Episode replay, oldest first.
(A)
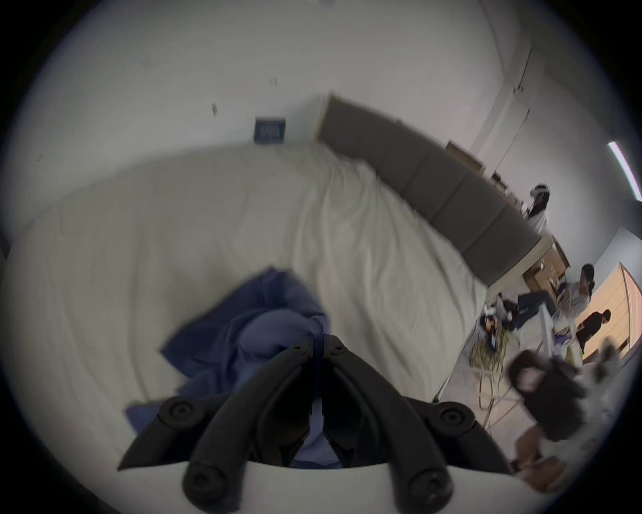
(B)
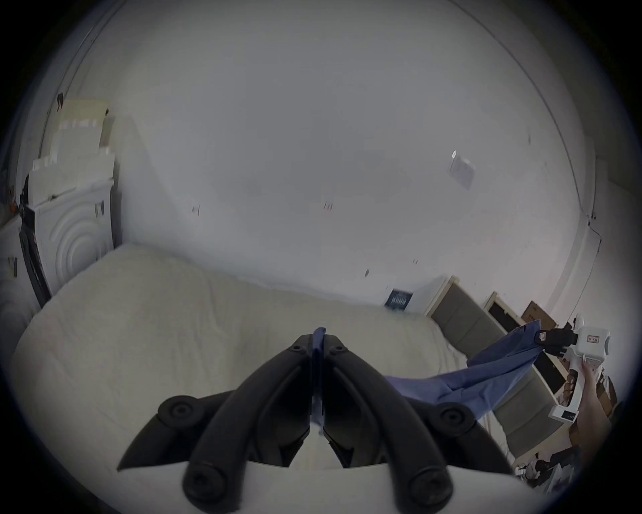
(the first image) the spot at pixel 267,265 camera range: 0.343 meters
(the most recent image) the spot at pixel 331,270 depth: 1.011 meters
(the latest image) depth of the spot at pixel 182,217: 0.800 meters
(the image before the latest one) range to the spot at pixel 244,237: 0.371 meters
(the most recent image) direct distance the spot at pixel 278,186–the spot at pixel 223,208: 0.289 meters
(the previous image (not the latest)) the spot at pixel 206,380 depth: 0.185 meters
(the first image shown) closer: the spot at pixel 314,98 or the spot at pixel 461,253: The spot at pixel 461,253
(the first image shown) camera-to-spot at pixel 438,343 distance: 0.350 meters
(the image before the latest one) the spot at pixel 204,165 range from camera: 0.518 meters
